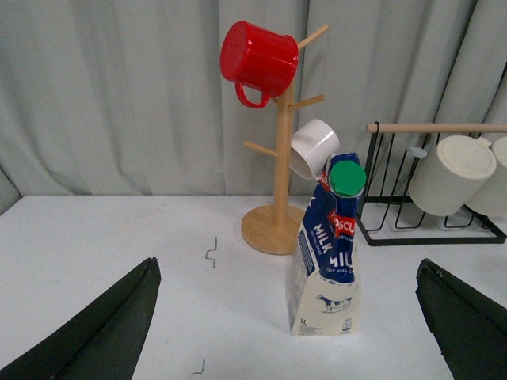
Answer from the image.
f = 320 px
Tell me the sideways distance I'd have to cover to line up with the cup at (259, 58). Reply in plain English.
Measured sideways from the fingers, the position of the cup at (259, 58) is 0.002 m left.

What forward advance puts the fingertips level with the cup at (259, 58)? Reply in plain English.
Counting only the direction the gripper points, the cup at (259, 58) is ahead of the jaw tips by 0.294 m.

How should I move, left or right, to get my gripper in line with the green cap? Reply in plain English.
From the hand's current position, the green cap is to the right.

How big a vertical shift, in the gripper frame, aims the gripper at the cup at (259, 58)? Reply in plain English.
The gripper's vertical error to the cup at (259, 58), expressed in its own frame, is 0.026 m up.

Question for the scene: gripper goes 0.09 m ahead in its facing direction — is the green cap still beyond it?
Yes

